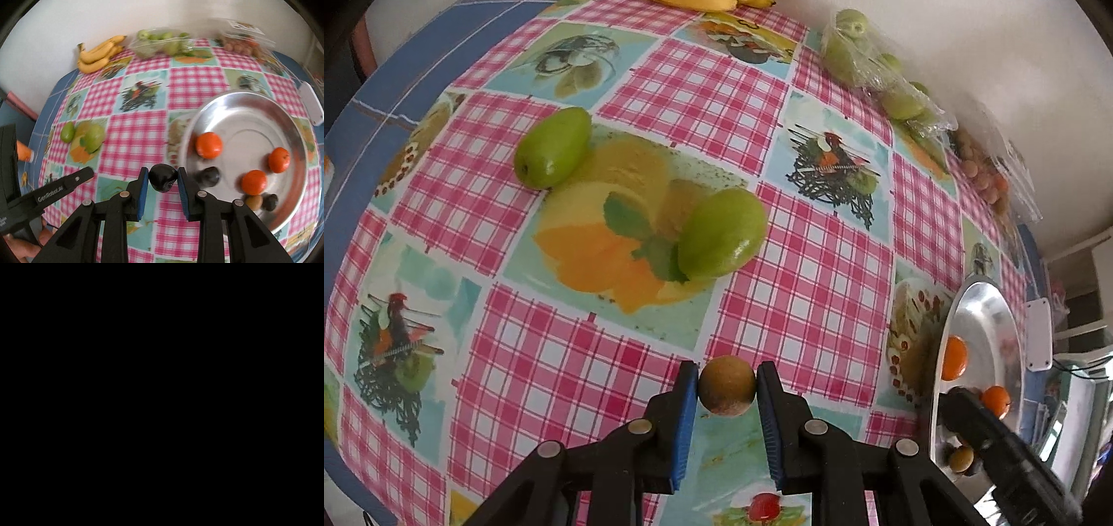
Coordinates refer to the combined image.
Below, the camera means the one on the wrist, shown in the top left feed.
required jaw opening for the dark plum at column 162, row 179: 2.6 cm.
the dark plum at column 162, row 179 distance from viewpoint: 10.9 cm.
